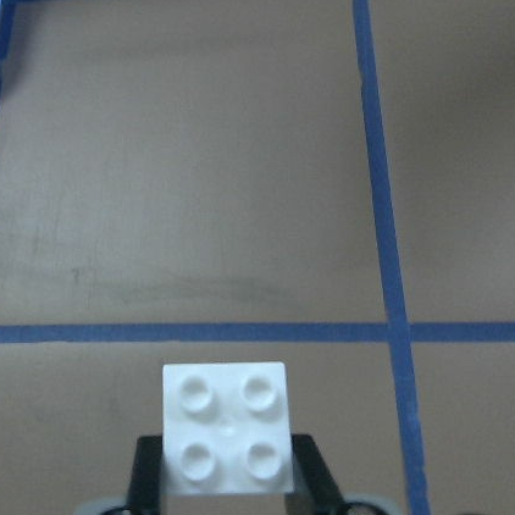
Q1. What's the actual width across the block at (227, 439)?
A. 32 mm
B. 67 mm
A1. A.

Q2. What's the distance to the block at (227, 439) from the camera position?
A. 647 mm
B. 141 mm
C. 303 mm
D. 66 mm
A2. B.

